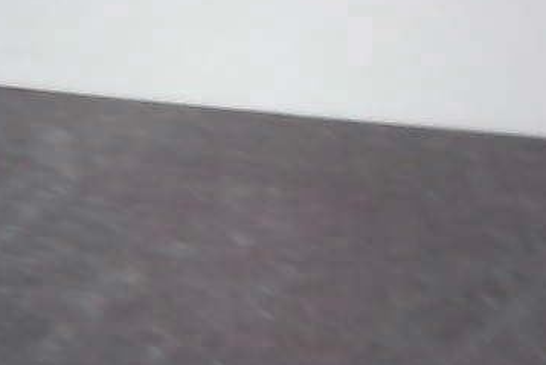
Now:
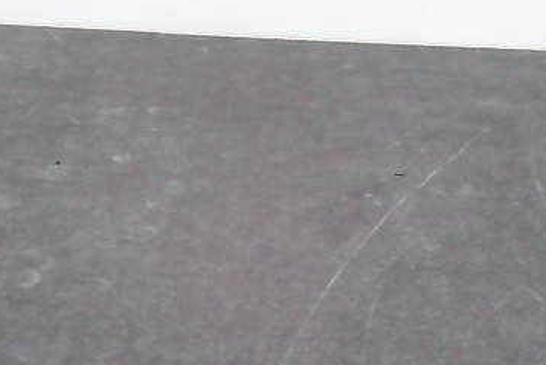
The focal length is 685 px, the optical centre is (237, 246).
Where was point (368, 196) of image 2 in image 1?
[484, 297]
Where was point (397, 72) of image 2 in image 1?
[522, 165]
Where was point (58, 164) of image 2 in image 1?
[185, 242]
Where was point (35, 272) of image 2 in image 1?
[157, 349]
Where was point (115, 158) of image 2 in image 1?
[237, 239]
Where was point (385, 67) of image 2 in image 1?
[509, 159]
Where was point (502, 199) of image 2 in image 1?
out of view
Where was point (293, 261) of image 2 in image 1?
[402, 361]
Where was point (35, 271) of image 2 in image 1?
[157, 348]
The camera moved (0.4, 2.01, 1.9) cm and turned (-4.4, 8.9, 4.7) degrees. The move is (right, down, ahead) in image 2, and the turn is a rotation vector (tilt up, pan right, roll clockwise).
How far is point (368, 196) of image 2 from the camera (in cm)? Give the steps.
Match in image 1: (484, 297)
Lens distortion: small
Without the rotation = (484, 297) rotated by (4.4, -8.9, -4.7) degrees = (370, 228)
Disparity in y = 228 - 196 = 32 px
Pixels from centre = 228 - 246 = -18 px
Depth = (focal length * move down - pixels from centre * move ahead) / disparity = (685 * 2.01 - (-18) * 1.9) / 32 = (1376.85 - (-34.2)) / 32 = 1411.05 / 32 = 44.1 cm
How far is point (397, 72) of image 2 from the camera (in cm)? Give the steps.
Match in image 1: (522, 165)
Lens distortion: small
Without the rotation = (522, 165) rotated by (4.4, -8.9, -4.7) degrees = (397, 98)
Disparity in y = 98 - 72 = 26 px
Pixels from centre = 98 - 246 = -148 px
Depth = (focal length * move down - pixels from centre * move ahead) / disparity = (685 * 2.01 - (-148) * 1.9) / 26 = (1376.85 - (-281.2)) / 26 = 1658.05 / 26 = 63.8 cm
